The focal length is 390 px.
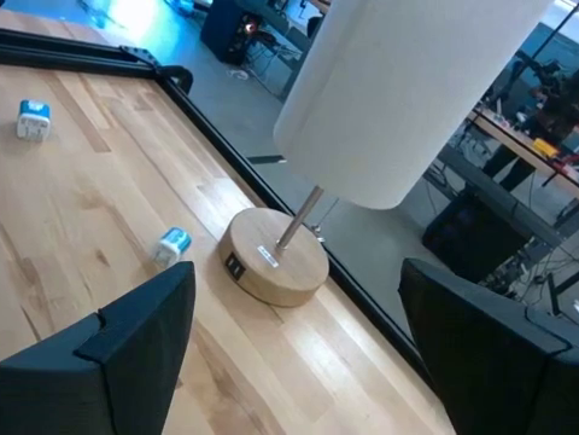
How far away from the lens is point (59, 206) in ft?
1.344

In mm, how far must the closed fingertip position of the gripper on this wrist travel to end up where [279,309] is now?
368

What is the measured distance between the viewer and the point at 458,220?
2732 mm

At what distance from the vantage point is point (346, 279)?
1.804ft

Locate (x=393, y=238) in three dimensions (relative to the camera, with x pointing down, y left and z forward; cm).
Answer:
(14.4, -71.6, 275.6)

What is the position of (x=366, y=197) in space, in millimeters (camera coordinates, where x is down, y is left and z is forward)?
(-18, -70, 364)

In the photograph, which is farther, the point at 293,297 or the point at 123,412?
the point at 293,297

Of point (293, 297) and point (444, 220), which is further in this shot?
point (444, 220)

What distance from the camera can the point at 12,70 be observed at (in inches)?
21.18

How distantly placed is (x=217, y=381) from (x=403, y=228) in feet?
8.989

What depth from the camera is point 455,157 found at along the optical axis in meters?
2.907

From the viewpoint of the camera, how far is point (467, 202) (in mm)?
2716

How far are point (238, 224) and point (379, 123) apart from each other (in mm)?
232

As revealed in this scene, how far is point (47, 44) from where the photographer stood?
604 millimetres

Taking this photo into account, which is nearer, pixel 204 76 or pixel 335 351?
pixel 335 351

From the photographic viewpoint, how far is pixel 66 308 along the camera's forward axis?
1.099 feet

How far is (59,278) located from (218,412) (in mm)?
189

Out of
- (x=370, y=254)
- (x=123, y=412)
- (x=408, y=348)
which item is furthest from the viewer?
(x=370, y=254)

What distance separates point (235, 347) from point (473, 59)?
1.076ft

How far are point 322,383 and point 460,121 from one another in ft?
0.954

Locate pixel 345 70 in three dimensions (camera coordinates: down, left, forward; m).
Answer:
(-0.117, -0.044, 0.315)

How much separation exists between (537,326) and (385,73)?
0.879 ft

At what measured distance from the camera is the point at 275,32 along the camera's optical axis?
138.12 inches

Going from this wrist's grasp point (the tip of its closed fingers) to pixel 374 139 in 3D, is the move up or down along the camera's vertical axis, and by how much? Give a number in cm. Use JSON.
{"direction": "up", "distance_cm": 8.2}

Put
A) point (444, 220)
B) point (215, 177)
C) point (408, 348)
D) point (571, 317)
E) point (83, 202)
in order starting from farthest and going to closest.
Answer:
1. point (571, 317)
2. point (444, 220)
3. point (215, 177)
4. point (408, 348)
5. point (83, 202)

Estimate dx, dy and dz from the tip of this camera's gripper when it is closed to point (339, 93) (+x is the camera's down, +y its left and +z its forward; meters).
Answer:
(-0.119, -0.036, 0.214)

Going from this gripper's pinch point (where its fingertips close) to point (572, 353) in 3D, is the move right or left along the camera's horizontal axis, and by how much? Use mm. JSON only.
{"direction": "right", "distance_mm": 37}
